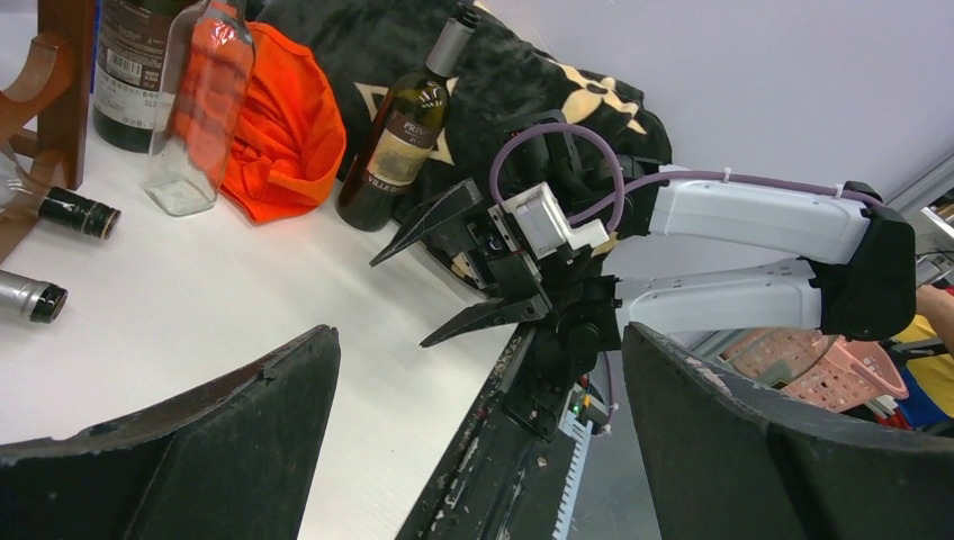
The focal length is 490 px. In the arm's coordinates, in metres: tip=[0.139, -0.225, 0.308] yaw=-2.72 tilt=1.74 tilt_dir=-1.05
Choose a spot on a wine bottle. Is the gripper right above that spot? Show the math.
Wine bottle: at (30, 298)
Spot straight below the gripper: below the picture
Error right in the picture ~ -0.210 m
Error up in the picture ~ 0.141 m
Picture right, in the arm's axes = (cos(yaw), sin(yaw)) = (cos(-2.72), sin(-2.72)) = (-0.912, -0.409)
Picture up, in the arm's axes = (-sin(yaw), cos(yaw)) = (0.409, -0.912)
Move = error right * picture right + error up * picture up = -0.210 * (-0.912, -0.409) + 0.141 * (0.409, -0.912) = (0.249, -0.043) m
Goal = tip + move = (0.139, -0.225) + (0.249, -0.043) = (0.388, -0.268) m
Length of the move = sqrt(0.249**2 + (-0.043)**2) = 0.253 m
Lined up (within 0.02 m)? 0.253 >= 0.02, so no
